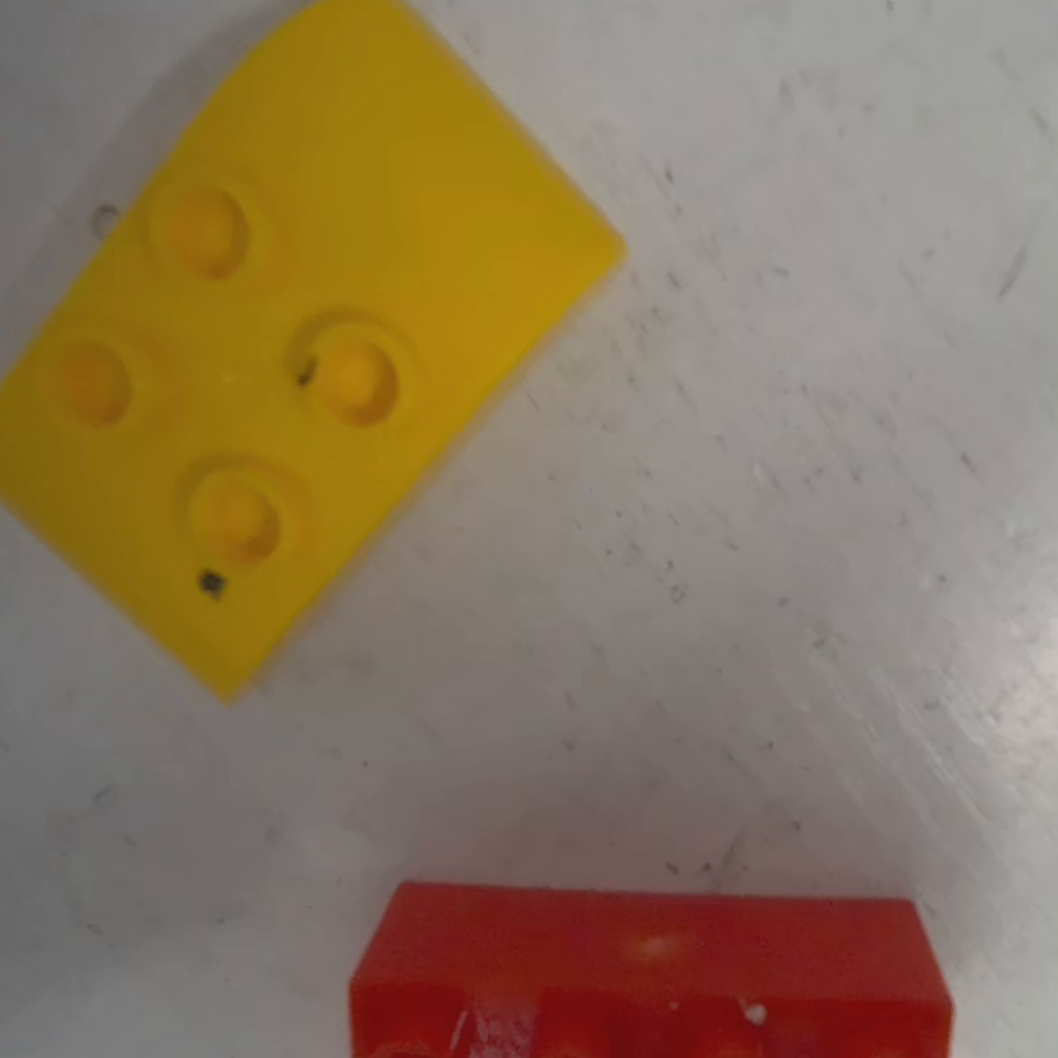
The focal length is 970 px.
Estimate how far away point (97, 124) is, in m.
0.10
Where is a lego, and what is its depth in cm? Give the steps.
Location: (358, 243)
Edge pixels: (74, 568), (489, 94)
Size in the image = √((489 - 74)² + (568 - 94)²) = 630 px
Actual size ≈ 5.7 cm
Depth = focal length × actual size / size in the image = 970 × 5.7 / 630 = 8.8 cm
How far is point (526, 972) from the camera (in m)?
0.10
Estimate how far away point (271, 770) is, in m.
0.11
